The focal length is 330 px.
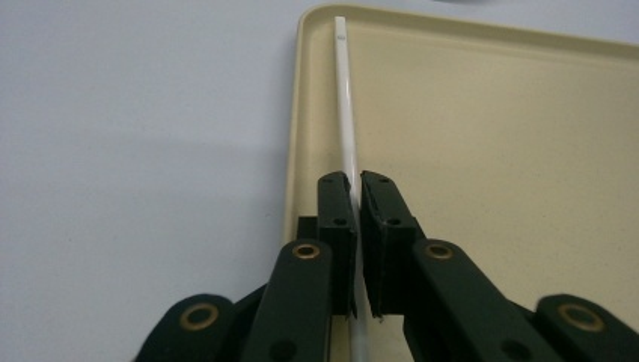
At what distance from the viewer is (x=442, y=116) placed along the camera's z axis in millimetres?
172

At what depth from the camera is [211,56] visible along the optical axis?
0.595 feet

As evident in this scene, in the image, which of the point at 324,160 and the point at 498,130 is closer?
the point at 324,160

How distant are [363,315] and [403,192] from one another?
6.1 centimetres

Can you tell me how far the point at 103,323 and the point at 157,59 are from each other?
13.4 centimetres

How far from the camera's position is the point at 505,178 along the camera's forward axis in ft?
0.494

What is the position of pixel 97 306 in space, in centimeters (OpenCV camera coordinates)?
(-6.6, 3.7, 9.7)

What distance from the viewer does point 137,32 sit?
0.186 m

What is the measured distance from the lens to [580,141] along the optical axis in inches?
6.97

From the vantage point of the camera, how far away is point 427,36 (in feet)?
0.731

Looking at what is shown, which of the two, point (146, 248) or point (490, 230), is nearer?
point (146, 248)

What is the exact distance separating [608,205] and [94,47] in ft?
0.874

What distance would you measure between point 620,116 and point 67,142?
294 millimetres

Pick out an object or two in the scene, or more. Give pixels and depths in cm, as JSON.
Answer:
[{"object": "thin white chopstick", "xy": [345, 106], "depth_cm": 15.7}]

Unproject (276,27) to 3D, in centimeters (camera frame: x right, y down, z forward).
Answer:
(-2.8, -9.9, 21.1)

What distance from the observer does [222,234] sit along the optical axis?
4.59 inches

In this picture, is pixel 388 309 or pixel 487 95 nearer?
pixel 388 309

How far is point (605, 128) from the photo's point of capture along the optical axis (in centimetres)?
18.7
